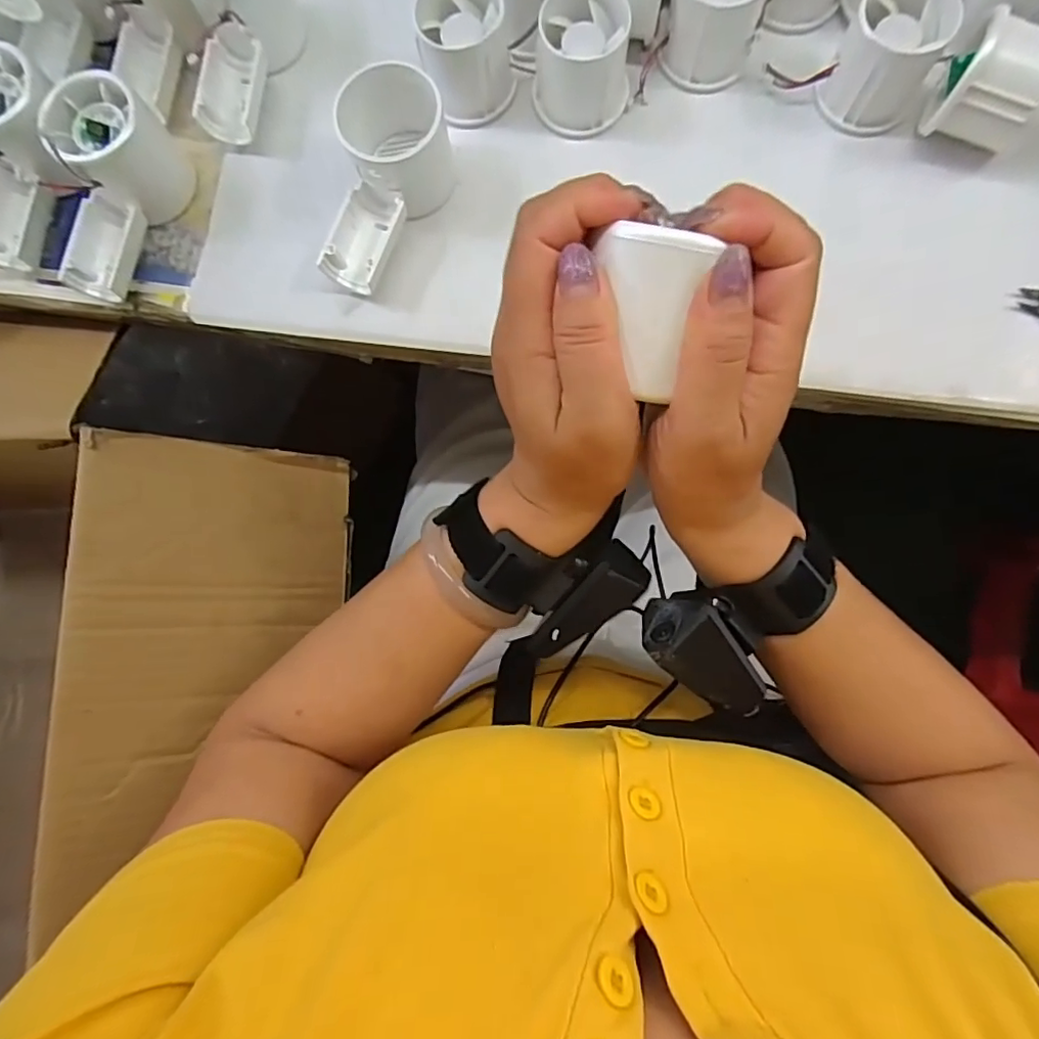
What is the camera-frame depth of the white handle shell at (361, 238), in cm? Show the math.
Edge pixels: (386, 189), (341, 287)
True span across the view ≈ 6.4 cm
Span in pixels = √((386 − 341)² + (287 − 189)²) = 108 px
Focal length ≈ 590 px
Distance = focal length × true span ÷ span in pixels = 590 × 6.4 ÷ 108 = 35.0 cm
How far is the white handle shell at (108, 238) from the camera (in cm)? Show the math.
Edge pixels: (120, 194), (87, 296)
True span across the view ≈ 6.4 cm
Span in pixels = √((120 − 87)² + (296 − 194)²) = 107 px
Distance = focal length × true span ÷ span in pixels = 590 × 6.4 ÷ 107 = 35.3 cm
